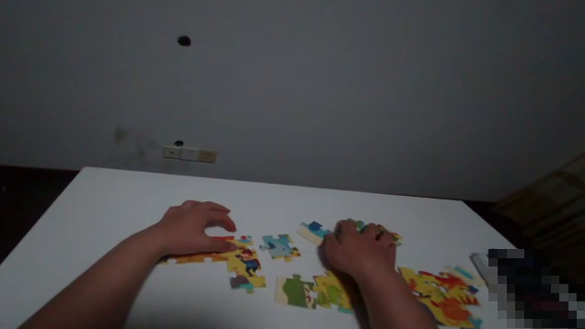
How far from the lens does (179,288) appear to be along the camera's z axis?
339 millimetres

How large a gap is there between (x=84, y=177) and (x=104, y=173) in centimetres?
3.9

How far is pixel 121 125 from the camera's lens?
1.17 metres

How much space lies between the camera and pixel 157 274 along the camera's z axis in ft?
1.14

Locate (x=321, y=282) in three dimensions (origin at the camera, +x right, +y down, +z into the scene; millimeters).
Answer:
(42, 231, 413)

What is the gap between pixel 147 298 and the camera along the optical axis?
1.025 ft

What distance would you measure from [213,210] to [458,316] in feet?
1.36

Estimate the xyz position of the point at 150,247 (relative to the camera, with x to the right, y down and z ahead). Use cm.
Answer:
(-17.6, 13.7, 31.8)

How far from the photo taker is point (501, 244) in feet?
2.13

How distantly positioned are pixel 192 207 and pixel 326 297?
0.875 feet

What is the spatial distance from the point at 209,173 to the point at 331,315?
119.3 cm

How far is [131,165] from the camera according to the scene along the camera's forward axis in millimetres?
1236

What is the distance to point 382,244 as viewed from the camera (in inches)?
18.32

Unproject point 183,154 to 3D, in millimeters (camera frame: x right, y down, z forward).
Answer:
(-527, -64, 1315)

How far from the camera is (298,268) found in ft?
1.40

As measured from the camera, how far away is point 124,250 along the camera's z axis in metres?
0.31

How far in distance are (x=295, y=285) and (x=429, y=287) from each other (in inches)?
8.86

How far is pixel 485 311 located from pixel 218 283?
409mm
